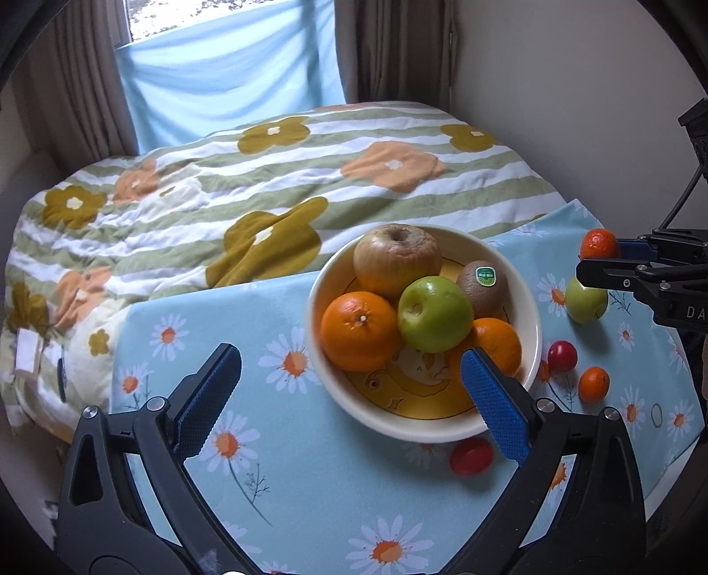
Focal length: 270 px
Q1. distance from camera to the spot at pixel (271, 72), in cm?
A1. It's 103.7 cm away.

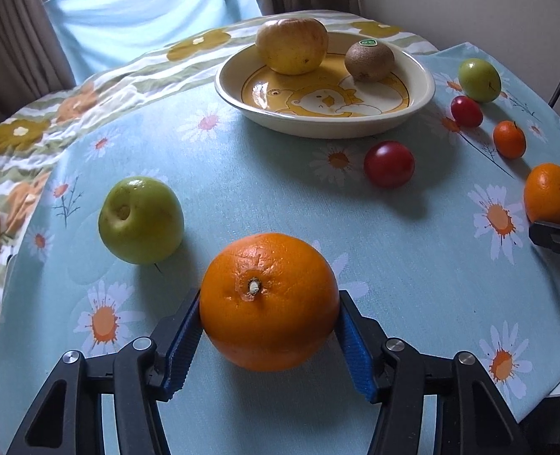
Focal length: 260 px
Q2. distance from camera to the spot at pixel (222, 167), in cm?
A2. It's 18.9 cm away.

